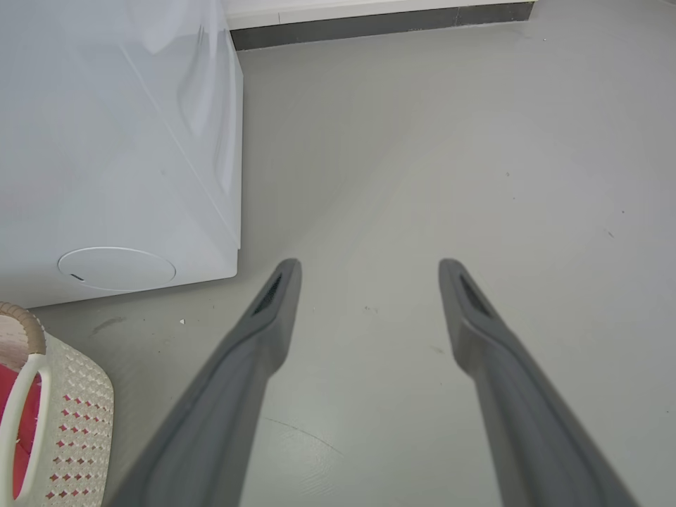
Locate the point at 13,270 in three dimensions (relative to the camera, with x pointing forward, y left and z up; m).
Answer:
(0.383, 0.348, -0.018)

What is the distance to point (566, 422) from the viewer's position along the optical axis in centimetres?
5.8

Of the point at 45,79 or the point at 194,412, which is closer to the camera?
the point at 194,412

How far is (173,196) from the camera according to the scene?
32.2 cm

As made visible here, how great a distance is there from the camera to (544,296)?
442mm

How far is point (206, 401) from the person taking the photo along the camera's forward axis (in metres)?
0.069

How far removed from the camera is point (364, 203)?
1.802ft

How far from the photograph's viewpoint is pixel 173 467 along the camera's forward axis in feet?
0.192

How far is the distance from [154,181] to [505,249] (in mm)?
440

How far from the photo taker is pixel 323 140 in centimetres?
63.0

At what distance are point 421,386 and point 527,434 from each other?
0.372 meters

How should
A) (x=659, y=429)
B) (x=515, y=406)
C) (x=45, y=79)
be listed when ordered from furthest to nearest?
(x=659, y=429)
(x=45, y=79)
(x=515, y=406)

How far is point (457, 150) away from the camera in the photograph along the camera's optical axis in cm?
59.0

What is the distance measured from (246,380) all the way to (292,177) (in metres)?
0.542

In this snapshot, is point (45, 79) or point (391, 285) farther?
point (391, 285)

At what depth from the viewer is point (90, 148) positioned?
0.867 feet

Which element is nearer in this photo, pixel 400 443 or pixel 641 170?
pixel 400 443

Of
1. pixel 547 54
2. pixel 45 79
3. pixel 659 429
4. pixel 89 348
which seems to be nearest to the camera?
pixel 45 79

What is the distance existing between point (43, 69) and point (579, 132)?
0.728 meters

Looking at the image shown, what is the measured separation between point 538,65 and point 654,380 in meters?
0.644

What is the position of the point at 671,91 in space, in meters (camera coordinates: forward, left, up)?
(0.621, -0.674, 0.329)

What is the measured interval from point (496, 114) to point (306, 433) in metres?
0.621

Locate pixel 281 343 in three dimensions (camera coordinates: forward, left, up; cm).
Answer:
(9.2, 1.5, -2.4)
